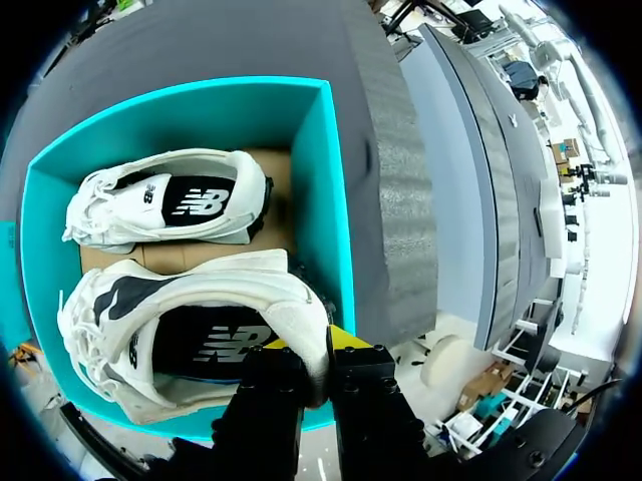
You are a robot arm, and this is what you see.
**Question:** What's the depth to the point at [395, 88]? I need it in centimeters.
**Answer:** Roughly 32.2 centimeters.

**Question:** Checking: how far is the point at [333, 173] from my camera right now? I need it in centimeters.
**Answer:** Maybe 13.9 centimeters.

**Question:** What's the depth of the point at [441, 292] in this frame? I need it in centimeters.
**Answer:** The camera is 68.2 centimeters from the point at [441, 292].

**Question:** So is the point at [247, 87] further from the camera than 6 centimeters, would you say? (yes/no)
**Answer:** Yes

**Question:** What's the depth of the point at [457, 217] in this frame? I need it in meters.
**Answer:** 0.590 meters from the camera.

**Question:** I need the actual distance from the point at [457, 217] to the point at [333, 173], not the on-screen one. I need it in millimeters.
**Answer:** 639 millimeters or so.

